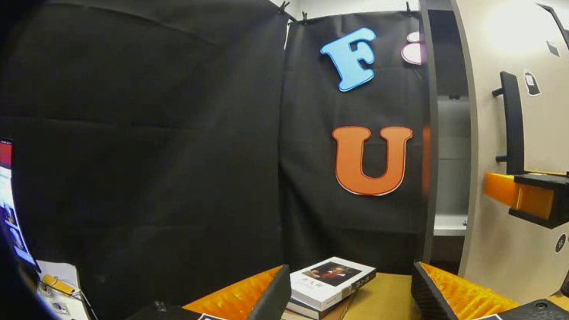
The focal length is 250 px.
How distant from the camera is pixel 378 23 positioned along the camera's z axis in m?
0.871

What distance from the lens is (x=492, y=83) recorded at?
0.693 ft

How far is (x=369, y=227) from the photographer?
814 mm

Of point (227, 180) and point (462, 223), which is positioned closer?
point (462, 223)

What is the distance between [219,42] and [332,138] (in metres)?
0.622

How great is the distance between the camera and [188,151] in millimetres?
773

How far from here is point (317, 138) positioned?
3.113ft

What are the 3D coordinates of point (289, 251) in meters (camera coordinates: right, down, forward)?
(0.001, 0.452, 1.002)

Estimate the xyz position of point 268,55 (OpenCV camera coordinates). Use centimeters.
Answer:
(-9.5, -50.7, 98.1)

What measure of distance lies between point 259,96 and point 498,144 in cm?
86.9

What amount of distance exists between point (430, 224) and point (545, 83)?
1.099 ft

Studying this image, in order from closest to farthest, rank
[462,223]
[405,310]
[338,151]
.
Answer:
[462,223]
[405,310]
[338,151]

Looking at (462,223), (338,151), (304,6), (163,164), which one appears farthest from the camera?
(304,6)

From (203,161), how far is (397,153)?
675 mm

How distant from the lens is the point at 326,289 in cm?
49.6

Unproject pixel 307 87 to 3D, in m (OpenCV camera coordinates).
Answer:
(0.086, -0.351, 0.992)

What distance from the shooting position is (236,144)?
2.918ft

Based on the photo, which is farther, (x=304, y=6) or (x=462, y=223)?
(x=304, y=6)

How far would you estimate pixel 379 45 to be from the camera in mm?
866

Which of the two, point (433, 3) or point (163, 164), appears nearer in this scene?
point (433, 3)

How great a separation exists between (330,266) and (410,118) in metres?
0.637

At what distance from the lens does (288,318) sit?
493mm

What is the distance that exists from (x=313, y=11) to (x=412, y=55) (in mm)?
878
